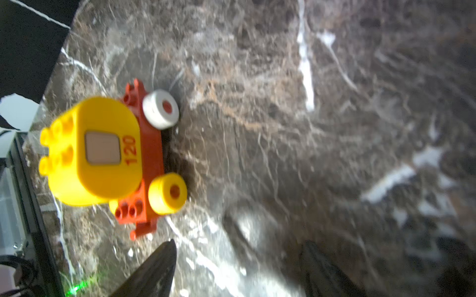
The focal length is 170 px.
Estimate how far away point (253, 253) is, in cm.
11.1
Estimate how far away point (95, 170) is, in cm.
9.5
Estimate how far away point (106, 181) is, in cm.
9.9
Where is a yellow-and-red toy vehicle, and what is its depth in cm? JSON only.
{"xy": [103, 151], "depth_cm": 10.0}
